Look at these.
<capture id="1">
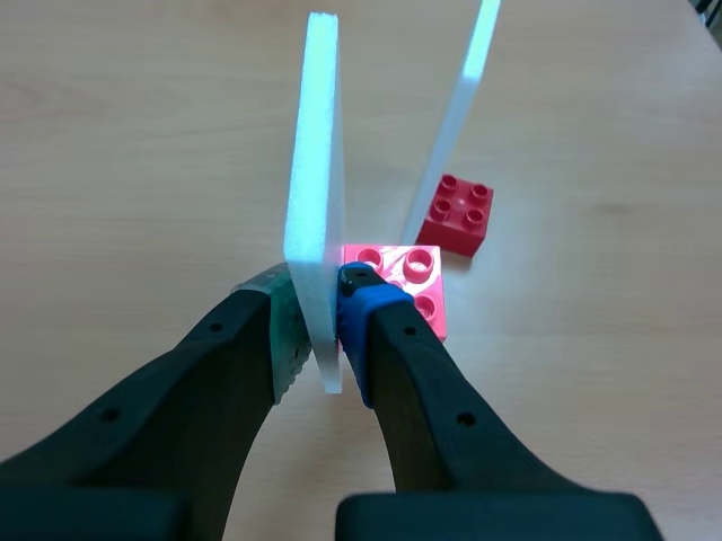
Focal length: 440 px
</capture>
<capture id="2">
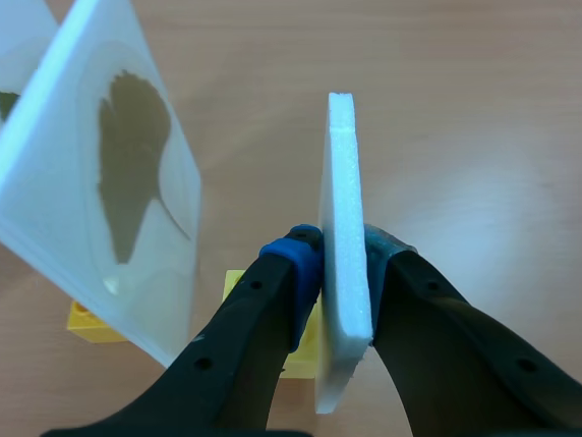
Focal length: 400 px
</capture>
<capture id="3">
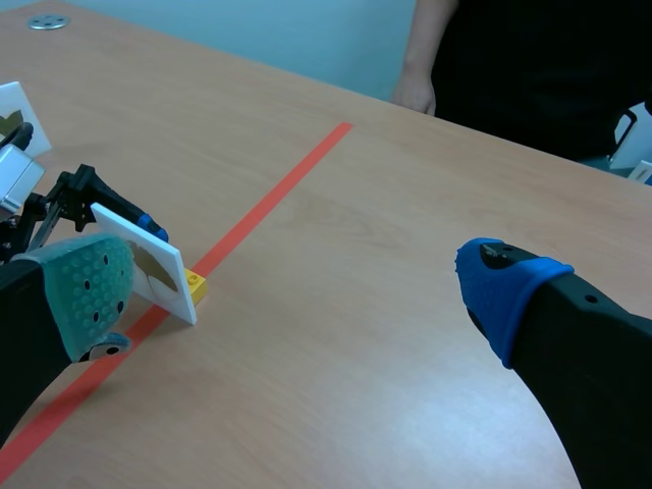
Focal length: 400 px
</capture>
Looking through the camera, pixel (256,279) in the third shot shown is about 40.0 cm away.
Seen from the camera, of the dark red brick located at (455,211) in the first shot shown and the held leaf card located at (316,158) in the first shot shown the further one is the dark red brick.
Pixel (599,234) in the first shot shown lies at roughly 24.3 cm from the camera.
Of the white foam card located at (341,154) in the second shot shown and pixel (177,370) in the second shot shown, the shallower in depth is pixel (177,370) in the second shot shown.
